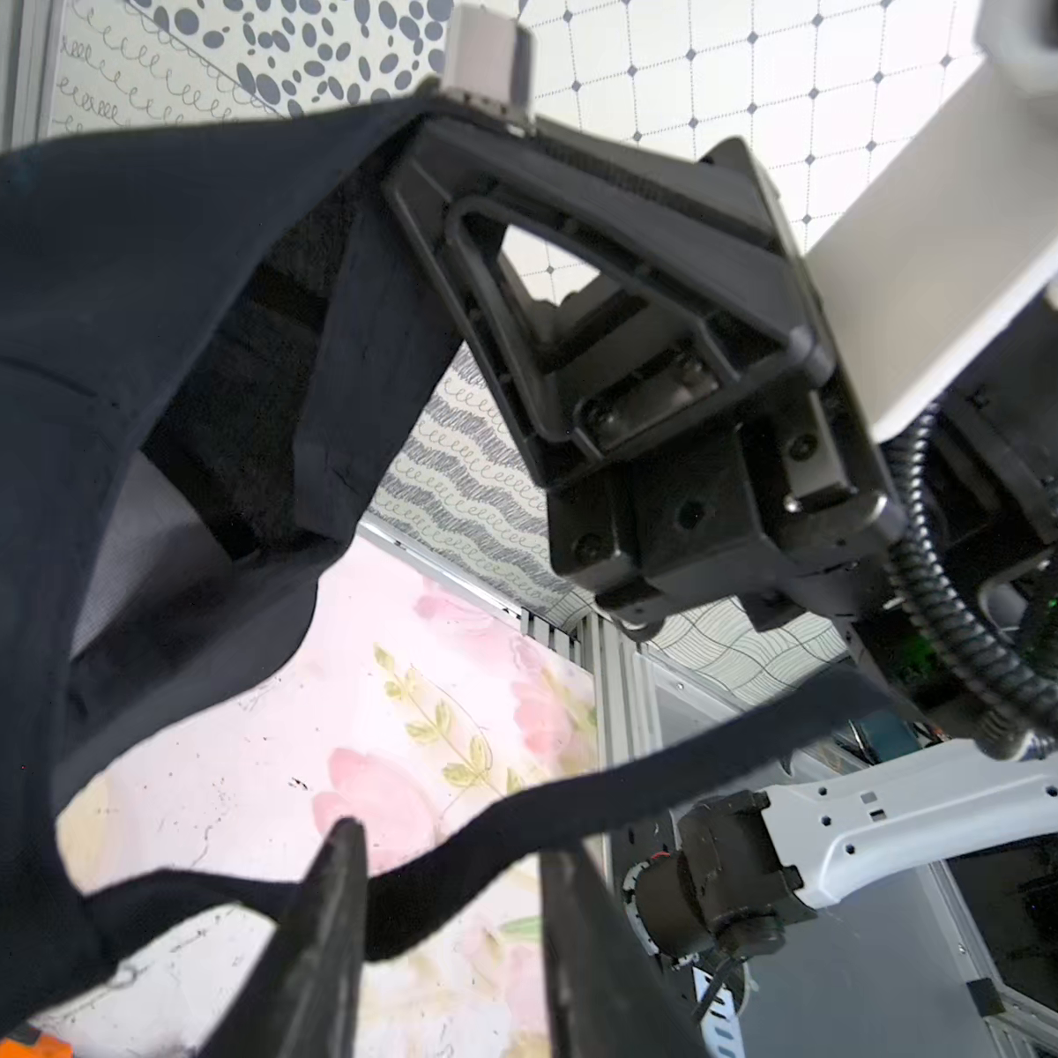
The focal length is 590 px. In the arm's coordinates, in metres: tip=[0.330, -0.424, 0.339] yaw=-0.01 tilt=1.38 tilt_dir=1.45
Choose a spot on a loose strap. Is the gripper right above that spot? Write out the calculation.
Loose strap: at (624, 777)
Where the gripper would land: (453, 850)
Error right in the picture ≈ 0.015 m
Error up in the picture ≈ 0.003 m
Picture right, in the arm's axes = (cos(yaw), sin(yaw)) = (cos(-0.01), sin(-0.01)) = (1.000, -0.010)
Picture up, in the arm's axes = (-sin(yaw), cos(yaw)) = (0.010, 1.000)
Move = error right × picture right + error up × picture up = 0.015 × (1.000, -0.010) + 0.003 × (0.010, 1.000) = (0.015, 0.003) m
New position = tip + move = (0.330, -0.424) + (0.015, 0.003) = (0.345, -0.421) m
Distance to move = √(0.015² + 0.003²) = 0.015 m
Lined up (within 0.02 m)? 0.015 < 0.02, so yes
